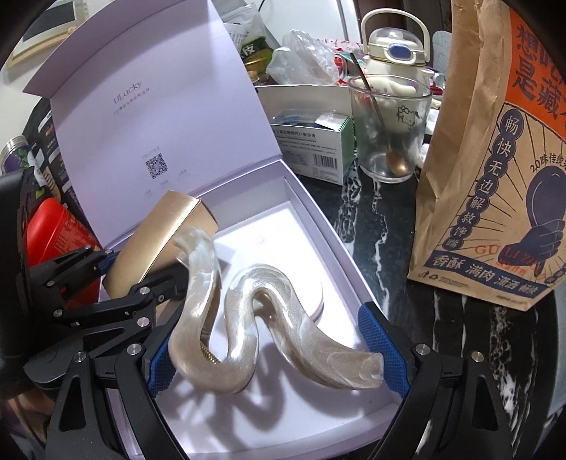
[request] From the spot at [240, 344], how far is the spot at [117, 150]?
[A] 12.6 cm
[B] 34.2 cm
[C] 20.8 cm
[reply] [C] 20.8 cm
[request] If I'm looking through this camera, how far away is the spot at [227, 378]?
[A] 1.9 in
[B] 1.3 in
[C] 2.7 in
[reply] [C] 2.7 in
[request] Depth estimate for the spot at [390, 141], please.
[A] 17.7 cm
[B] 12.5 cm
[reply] [A] 17.7 cm
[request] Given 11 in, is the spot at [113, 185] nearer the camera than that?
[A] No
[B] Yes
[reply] [B] Yes
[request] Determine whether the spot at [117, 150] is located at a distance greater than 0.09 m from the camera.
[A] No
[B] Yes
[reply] [B] Yes
